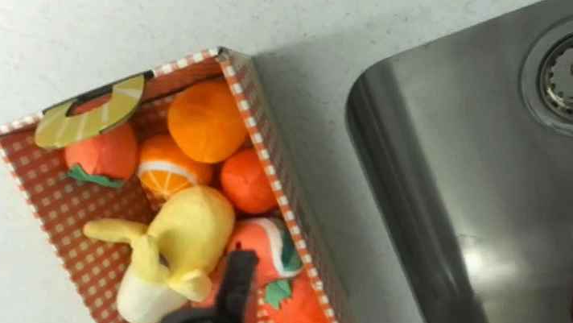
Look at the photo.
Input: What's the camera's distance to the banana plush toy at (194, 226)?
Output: 15.9in
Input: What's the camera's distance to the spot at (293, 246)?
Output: 15.5in
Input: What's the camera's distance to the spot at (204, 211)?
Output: 15.9in
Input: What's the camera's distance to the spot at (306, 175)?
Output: 18.1in
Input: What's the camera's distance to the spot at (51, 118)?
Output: 14.4in
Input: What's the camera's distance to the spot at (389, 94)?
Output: 21.5in
